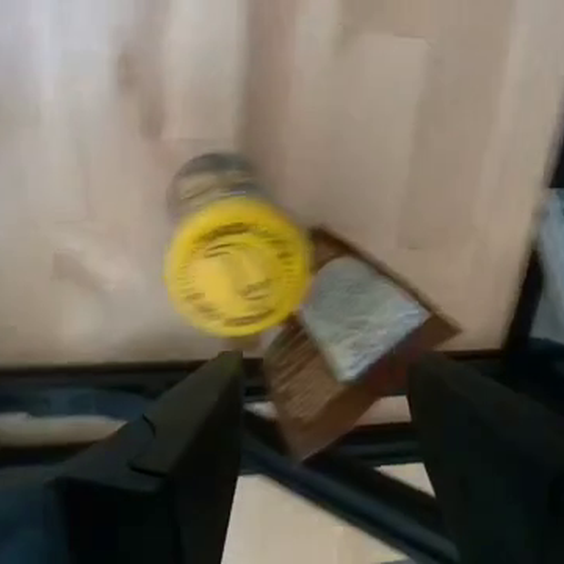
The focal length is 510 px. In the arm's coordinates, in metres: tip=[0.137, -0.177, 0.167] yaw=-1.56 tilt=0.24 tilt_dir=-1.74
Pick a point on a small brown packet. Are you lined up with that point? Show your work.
Small brown packet: pixel (367, 326)
Where the gripper would land: (257, 271)
Offset right in the picture ≈ 0.047 m
Offset up in the picture ≈ -0.032 m
Picture right, in the arm's axes = (cos(yaw), sin(yaw)) = (cos(-1.56), sin(-1.56)) = (0.011, -1.000)
Picture up, in the arm's axes = (-sin(yaw), cos(yaw)) = (1.000, 0.011)
Move = offset right × picture right + offset up × picture up = 0.047 × (0.011, -1.000) + (-0.032) × (1.000, 0.011) = (-0.031, -0.047) m
New position = tip + move = (0.137, -0.177) + (-0.031, -0.047) = (0.106, -0.224) m
Length of the move = √((-0.031)² + (-0.047)²) = 0.056 m
Lined up (within 0.02 m)? 0.056 ≥ 0.02, so no
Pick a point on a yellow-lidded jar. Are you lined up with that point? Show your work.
Yellow-lidded jar: pixel (238, 256)
Where the gripper would land: (257, 271)
Offset right in the picture ≈ -0.006 m
Offset up in the picture ≈ 0.006 m
Picture right, in the arm's axes = (cos(yaw), sin(yaw)) = (cos(-1.56), sin(-1.56)) = (0.011, -1.000)
Picture up, in the arm's axes = (-sin(yaw), cos(yaw)) = (1.000, 0.011)
Move = offset right × picture right + offset up × picture up = -0.006 × (0.011, -1.000) + 0.006 × (1.000, 0.011) = (0.006, 0.006) m
New position = tip + move = (0.137, -0.177) + (0.006, 0.006) = (0.143, -0.171) m
Length of the move = √(0.006² + 0.006²) = 0.008 m
Lined up (within 0.02 m)? 0.008 < 0.02, so yes
